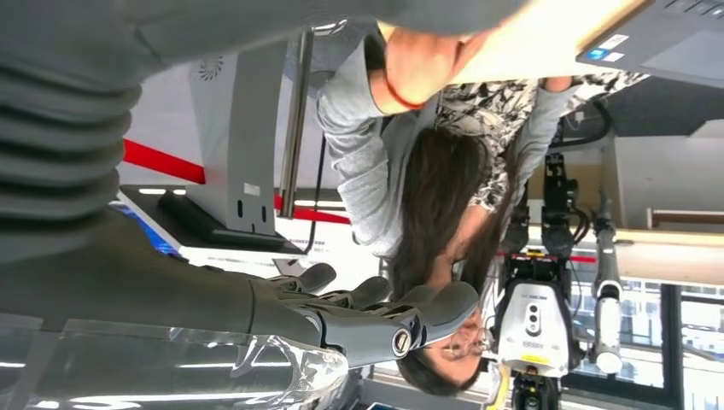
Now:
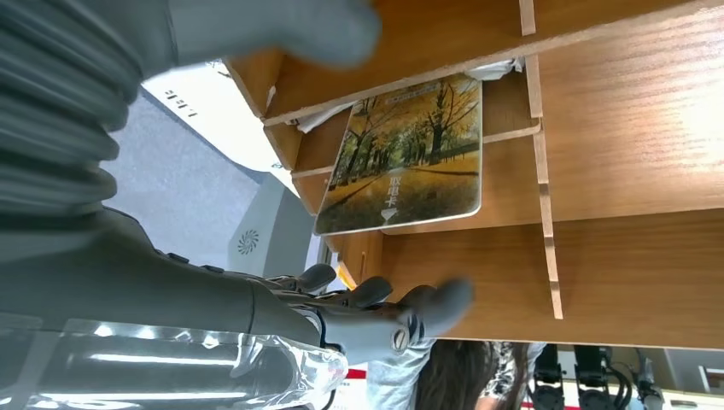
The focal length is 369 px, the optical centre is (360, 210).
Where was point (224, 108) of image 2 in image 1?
out of view
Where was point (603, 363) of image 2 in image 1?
[568, 203]
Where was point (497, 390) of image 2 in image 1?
[488, 201]
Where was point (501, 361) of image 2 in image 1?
[494, 173]
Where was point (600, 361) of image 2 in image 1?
[566, 202]
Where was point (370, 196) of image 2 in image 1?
out of view
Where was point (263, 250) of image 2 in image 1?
[229, 74]
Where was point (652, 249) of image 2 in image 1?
out of view
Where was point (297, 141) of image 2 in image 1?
out of view
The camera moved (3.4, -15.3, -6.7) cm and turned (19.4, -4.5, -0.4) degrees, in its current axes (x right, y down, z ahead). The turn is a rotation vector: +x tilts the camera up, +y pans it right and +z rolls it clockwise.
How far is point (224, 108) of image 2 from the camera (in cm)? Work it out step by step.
In image 1: out of view, so can't triangulate
Depth by eye ≈ 22.5 cm
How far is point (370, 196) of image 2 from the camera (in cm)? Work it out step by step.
In image 1: out of view, so can't triangulate
Depth by eye ≈ 12.0 cm
